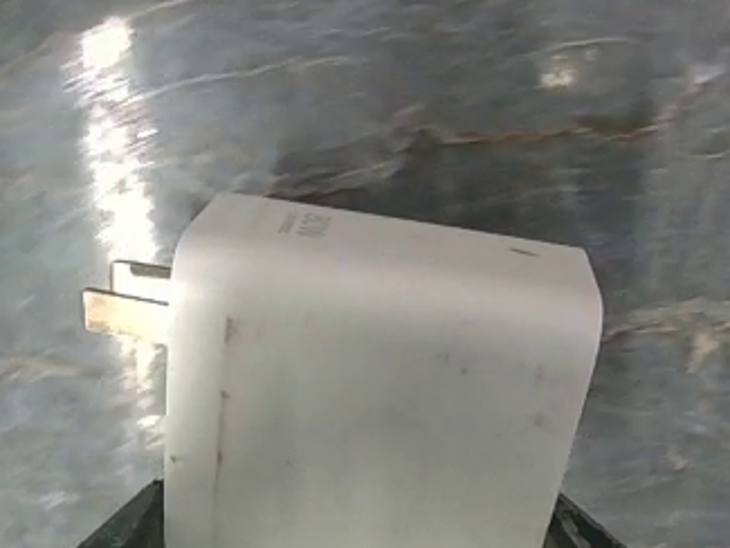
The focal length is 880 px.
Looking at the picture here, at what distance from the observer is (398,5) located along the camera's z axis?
14.3 cm

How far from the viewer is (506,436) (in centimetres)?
11.7

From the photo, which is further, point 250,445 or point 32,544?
point 32,544

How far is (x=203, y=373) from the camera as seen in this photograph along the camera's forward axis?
0.117 m

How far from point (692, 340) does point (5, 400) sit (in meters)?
0.129

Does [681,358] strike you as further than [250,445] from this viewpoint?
Yes

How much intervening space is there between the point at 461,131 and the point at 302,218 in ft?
0.118

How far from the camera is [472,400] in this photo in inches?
4.55

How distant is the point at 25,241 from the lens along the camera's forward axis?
15.9 centimetres

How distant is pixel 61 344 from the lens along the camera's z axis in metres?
0.164

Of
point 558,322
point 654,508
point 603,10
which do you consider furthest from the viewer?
point 654,508

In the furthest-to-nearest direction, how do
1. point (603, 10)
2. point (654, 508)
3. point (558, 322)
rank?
point (654, 508)
point (603, 10)
point (558, 322)

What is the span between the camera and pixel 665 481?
0.163m

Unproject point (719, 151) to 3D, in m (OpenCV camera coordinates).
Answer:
(0.058, -0.020, 0.145)

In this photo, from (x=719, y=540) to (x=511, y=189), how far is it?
0.265 feet

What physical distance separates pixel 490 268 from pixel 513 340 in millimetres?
11

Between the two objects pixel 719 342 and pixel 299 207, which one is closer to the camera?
pixel 299 207

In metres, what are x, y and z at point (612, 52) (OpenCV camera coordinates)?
(0.039, -0.034, 0.142)

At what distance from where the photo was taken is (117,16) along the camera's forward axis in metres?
0.147

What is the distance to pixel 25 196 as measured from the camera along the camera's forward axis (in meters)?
0.157

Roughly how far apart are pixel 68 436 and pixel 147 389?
0.020 m

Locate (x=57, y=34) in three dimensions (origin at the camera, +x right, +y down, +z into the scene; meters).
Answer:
(-0.050, -0.039, 0.149)
